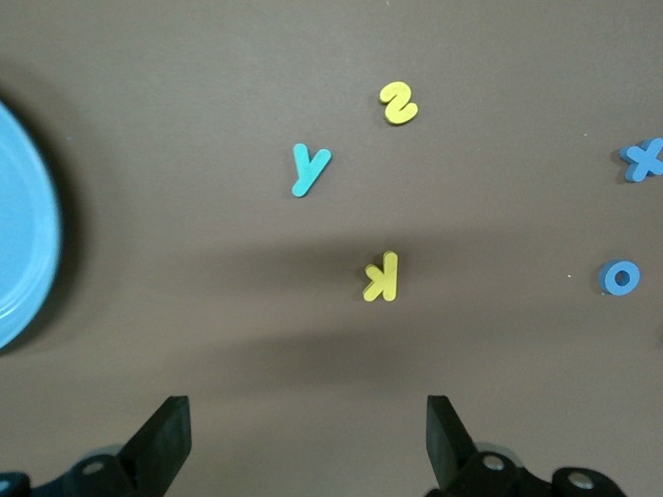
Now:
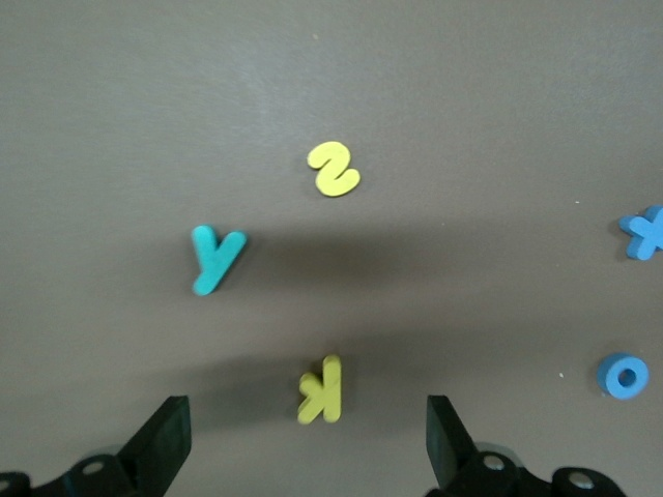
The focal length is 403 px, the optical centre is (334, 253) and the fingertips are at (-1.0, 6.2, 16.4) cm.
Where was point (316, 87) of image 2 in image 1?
[387, 41]
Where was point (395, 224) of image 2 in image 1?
[442, 147]
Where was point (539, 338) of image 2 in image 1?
[551, 244]
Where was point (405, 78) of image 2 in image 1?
[454, 34]
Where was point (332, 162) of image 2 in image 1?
[397, 97]
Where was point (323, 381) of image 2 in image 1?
[383, 269]
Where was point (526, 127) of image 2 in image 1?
[546, 74]
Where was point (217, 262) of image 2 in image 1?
[309, 171]
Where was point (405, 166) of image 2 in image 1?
[452, 102]
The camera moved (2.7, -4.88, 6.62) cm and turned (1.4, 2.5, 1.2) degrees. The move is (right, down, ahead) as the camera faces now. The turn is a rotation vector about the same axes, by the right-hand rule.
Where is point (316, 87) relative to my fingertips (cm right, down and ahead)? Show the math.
Same point in image 1: (387, 41)
Lens distortion: small
Corrected for the turn = (387, 41) rotated by (-1.4, -2.5, -1.2) degrees = (364, 53)
Parallax in x = 364 − 316 = 48 px
Pixels from centre = 364 − 334 = 30 px
Depth = (focal length × move right − pixels from centre × move ahead) / parallax = (403 × 2.7 − 30 × 6.62) / 48 = (1088.1 − 198.6) / 48 = 889.5 / 48 = 18.5 cm
Right of the camera = (x − centre x) × depth / focal length = (316 − 334) × 18.5 / 403 = -0.8 cm
Down from the camera = (y − centre y) × depth / focal length = (87 − 253) × 18.5 / 403 = -7.6 cm
From the fingertips = (right, down, depth) − fingertips = (-0.8, -7.6, 18.5) − (-1.0, 6.2, 16.4) = (0.2, -13.8, 2.1) cm
Would the fingertips close on that exact spot? no
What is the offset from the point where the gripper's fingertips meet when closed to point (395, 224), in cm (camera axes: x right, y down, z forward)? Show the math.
Same point in image 1: (442, 147)
Lens distortion: small
Corrected for the turn = (442, 147) rotated by (-1.4, -2.5, -1.2) degrees = (421, 157)
Parallax in y = 157 − 224 = -67 px
Pixels from centre = 157 − 253 = -96 px
Depth = (focal length × move down − pixels from centre × move ahead) / parallax = (403 × (-4.88) − (-96) × 6.62) / (-67) = (-1966.64 − (-635.52)) / (-67) = -1331.12 / (-67) = 19.9 cm
Right of the camera = (x − centre x) × depth / focal length = (395 − 334) × 19.9 / 403 = 3.0 cm
Down from the camera = (y − centre y) × depth / focal length = (224 − 253) × 19.9 / 403 = -1.4 cm
From the fingertips = (right, down, depth) − fingertips = (3.0, -1.4, 19.9) − (-1.0, 6.2, 16.4) = (4.0, -7.6, 3.5) cm
Would the fingertips close on that exact spot? no
